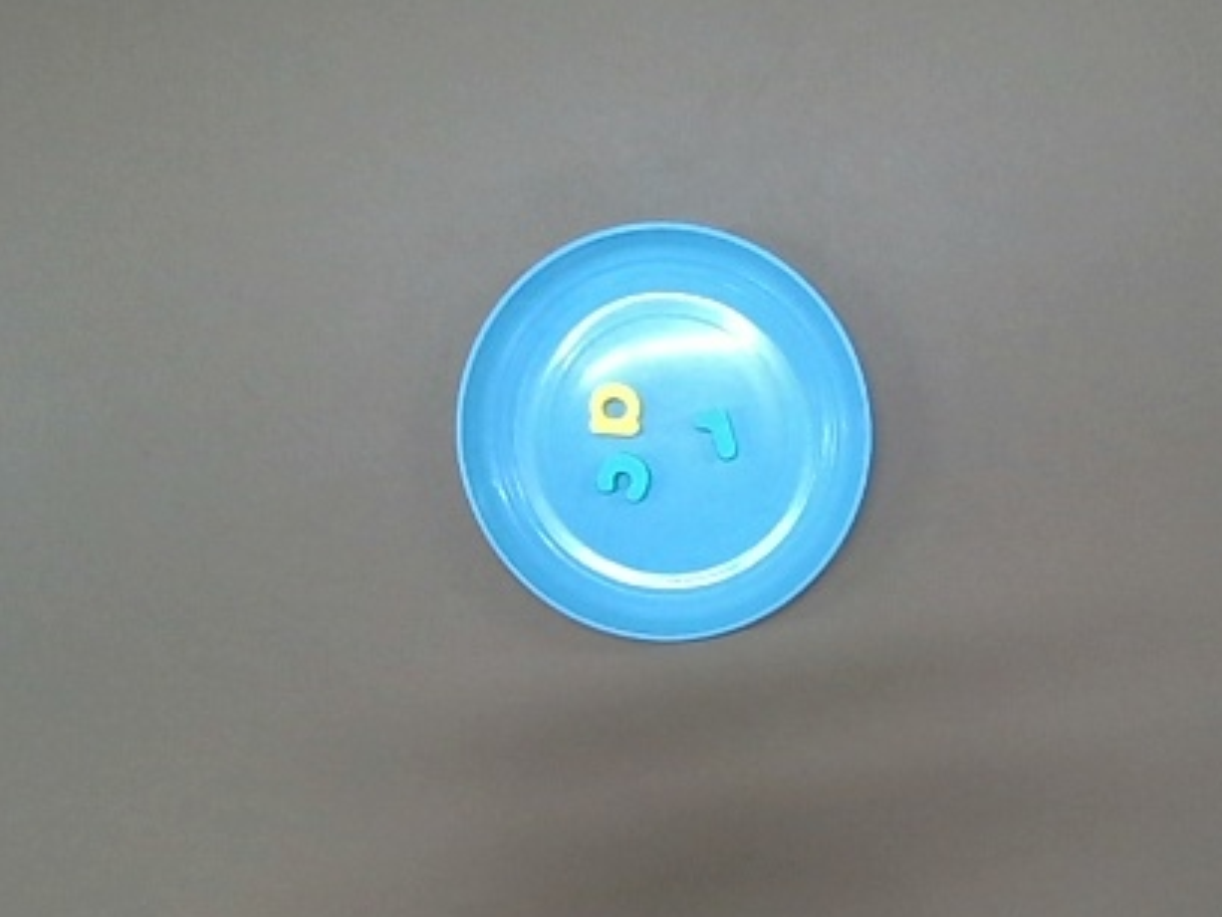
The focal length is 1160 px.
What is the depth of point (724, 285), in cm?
55.2
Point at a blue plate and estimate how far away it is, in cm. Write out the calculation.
Location: (661, 386)
Edges: (664, 225), (664, 640)
Span in the image = 640 - 225 = 415 px
Real span: about 19.8 cm
Depth = focal length * real span / span in the image = 1160 * 19.8 / 415 = 55.3 cm
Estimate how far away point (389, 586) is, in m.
0.583
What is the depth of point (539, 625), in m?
0.589
